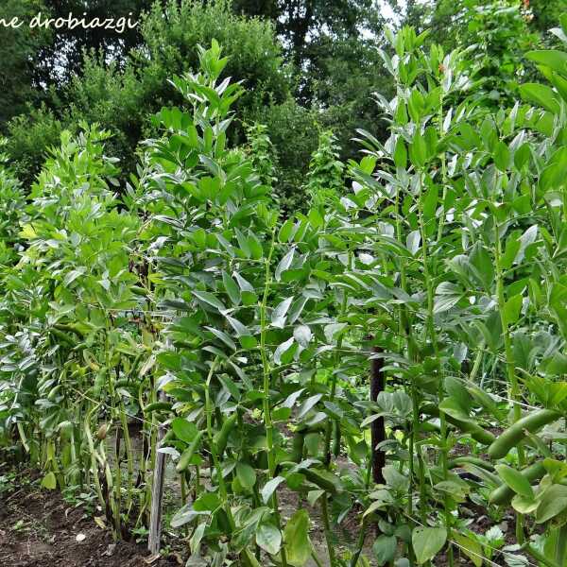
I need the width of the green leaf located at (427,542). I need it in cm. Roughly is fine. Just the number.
6

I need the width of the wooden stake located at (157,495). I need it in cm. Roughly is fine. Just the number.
4

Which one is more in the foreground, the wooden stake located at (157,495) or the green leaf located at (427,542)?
green leaf

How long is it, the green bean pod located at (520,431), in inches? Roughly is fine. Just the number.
5

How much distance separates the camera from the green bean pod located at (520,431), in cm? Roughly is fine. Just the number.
150

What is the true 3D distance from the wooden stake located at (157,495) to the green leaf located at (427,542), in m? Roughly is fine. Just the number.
1.22

